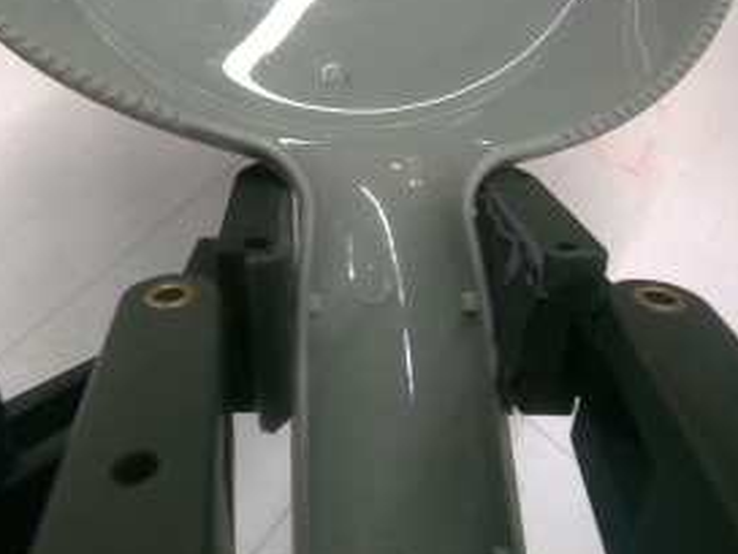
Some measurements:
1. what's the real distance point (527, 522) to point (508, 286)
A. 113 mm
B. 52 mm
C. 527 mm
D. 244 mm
A
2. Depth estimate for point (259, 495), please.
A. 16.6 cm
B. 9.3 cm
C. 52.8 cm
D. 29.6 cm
A
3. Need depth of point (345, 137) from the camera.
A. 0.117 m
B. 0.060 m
A
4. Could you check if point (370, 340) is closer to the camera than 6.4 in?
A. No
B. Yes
B
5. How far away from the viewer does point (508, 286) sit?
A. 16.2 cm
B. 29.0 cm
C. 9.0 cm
C
